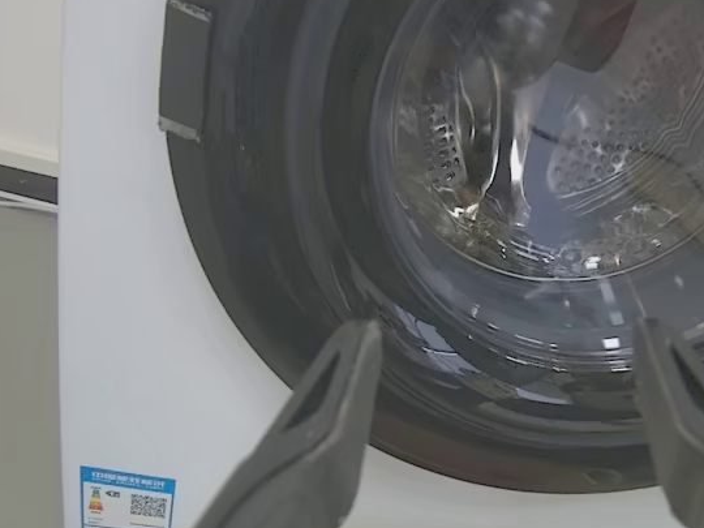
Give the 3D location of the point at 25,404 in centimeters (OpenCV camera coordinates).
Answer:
(-28.7, 12.7, 65.4)

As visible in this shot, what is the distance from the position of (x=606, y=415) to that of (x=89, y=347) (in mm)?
333

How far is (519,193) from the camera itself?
37.0 centimetres

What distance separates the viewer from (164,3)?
324 mm

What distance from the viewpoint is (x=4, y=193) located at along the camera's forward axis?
872mm

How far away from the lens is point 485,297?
0.388 meters

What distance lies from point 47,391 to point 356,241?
1.399 ft

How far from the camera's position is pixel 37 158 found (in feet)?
2.850

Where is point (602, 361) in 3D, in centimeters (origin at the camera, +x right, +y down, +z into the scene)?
(16.1, 6.5, 38.8)

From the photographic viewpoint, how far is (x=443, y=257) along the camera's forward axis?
0.383 m

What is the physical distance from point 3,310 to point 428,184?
21.43 inches

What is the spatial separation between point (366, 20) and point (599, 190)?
0.169m

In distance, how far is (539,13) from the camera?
314mm

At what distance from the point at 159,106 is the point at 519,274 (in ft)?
0.717

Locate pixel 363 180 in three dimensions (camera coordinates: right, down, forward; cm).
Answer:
(0.7, -4.6, 35.6)

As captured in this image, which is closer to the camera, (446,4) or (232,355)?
(446,4)

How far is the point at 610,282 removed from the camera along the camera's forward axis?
385 mm

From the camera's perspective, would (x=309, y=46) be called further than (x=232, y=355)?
No

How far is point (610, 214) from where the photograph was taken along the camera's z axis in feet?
1.215

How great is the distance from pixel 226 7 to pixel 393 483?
33.8 cm
